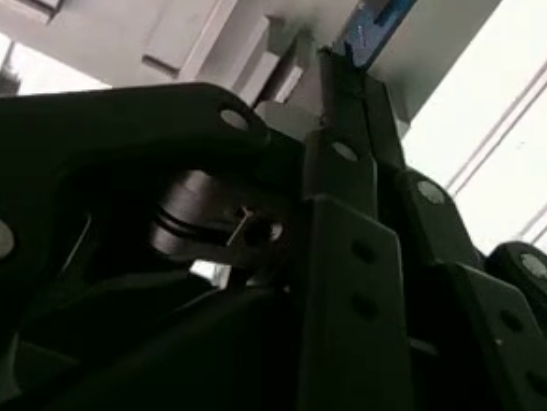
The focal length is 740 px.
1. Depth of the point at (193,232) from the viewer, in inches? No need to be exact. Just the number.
4
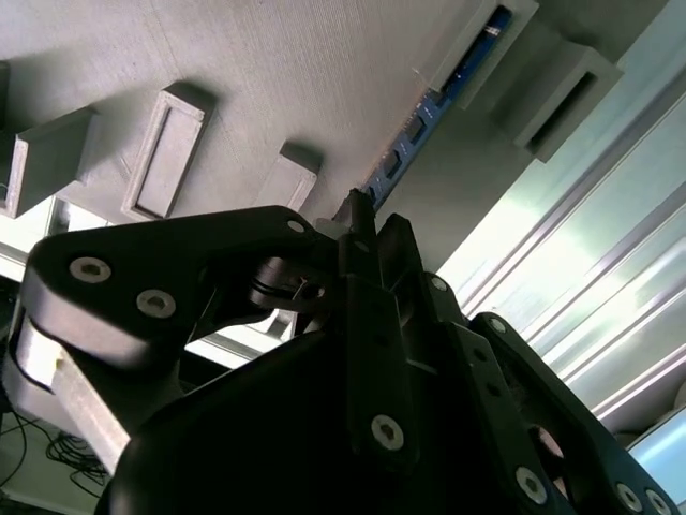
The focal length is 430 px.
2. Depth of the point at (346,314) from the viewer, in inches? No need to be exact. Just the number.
3
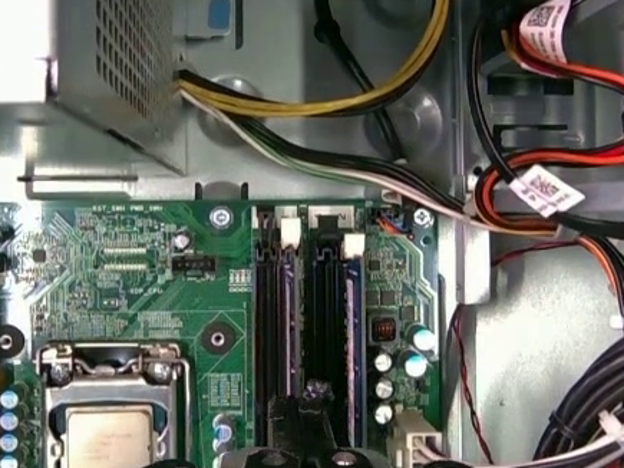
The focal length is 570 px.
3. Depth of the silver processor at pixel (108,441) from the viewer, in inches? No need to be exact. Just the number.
8
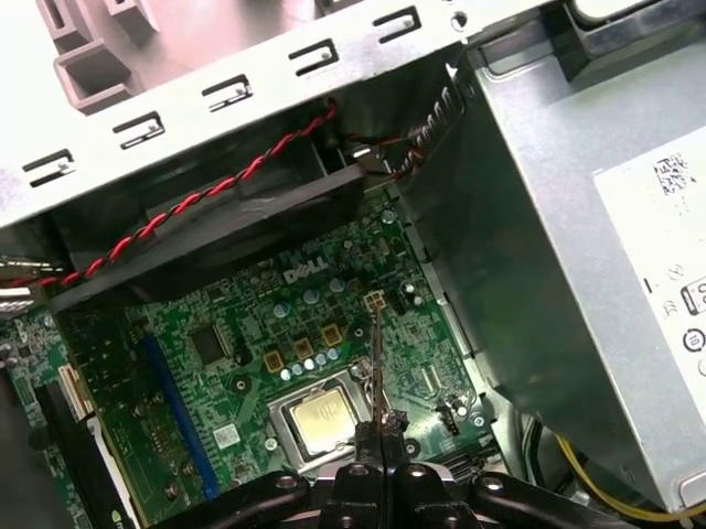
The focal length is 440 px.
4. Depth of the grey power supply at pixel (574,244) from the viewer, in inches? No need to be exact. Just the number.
5
